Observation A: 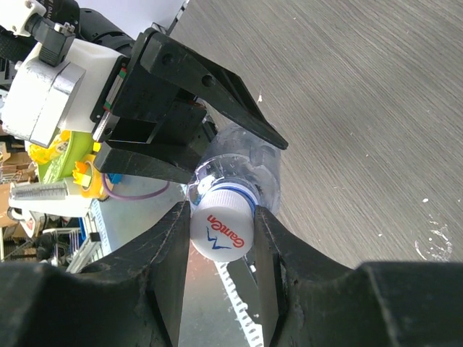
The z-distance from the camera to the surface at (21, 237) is 306.7 centimetres.
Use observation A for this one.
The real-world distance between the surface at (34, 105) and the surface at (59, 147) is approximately 87.8 centimetres.
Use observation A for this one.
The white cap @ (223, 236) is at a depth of 13.6 centimetres.
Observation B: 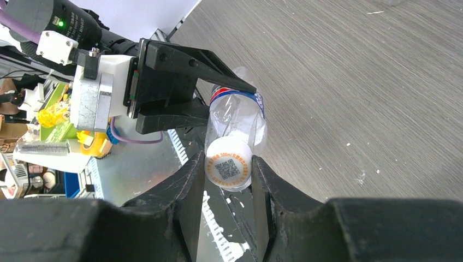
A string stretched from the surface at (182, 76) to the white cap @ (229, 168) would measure 16.5 centimetres.
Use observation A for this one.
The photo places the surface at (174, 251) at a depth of 10.0 centimetres.
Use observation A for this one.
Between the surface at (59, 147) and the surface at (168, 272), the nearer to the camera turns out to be the surface at (168, 272).
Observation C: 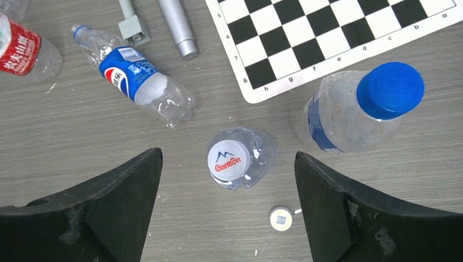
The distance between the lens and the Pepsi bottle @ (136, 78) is 35.5 centimetres.
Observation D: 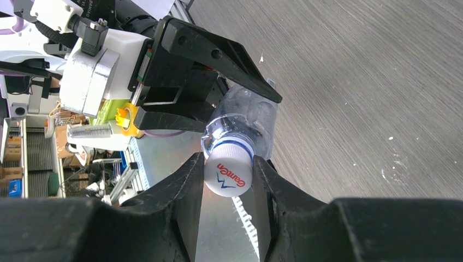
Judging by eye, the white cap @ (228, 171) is 13.7 centimetres from the camera.
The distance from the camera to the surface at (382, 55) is 33.5 centimetres.
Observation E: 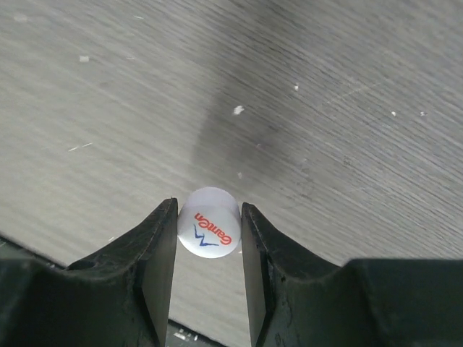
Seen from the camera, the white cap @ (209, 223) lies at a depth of 13.7 centimetres.
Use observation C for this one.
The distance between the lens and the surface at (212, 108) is 39.5 centimetres.
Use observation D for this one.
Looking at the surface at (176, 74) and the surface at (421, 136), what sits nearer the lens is the surface at (176, 74).
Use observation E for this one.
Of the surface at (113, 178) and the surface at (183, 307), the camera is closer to the surface at (113, 178).
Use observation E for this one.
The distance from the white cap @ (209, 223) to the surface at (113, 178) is 8.5 centimetres.
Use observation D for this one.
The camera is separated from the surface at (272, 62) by 46.9 centimetres.
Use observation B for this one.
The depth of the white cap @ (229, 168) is 14.4 centimetres.
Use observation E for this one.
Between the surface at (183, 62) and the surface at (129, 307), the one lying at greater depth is the surface at (183, 62).
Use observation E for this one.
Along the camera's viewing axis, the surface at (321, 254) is 19.6 centimetres out.
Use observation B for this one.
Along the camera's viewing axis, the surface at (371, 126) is 38.0 centimetres out.
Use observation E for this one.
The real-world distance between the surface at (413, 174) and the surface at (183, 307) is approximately 19.1 centimetres.
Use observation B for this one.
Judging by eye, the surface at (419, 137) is 34.3 centimetres from the camera.
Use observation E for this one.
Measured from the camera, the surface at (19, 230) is 23.3 centimetres away.
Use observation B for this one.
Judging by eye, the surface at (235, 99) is 23.2 centimetres from the camera.
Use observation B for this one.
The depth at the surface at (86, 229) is 3.5 centimetres.
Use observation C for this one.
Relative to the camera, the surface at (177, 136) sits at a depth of 40.0 centimetres.
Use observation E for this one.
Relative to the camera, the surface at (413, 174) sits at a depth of 15.9 centimetres.
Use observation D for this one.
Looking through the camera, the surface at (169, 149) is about 71.7 centimetres away.
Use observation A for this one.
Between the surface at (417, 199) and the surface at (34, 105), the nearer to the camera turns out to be the surface at (34, 105).
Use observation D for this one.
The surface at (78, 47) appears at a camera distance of 14.7 centimetres.
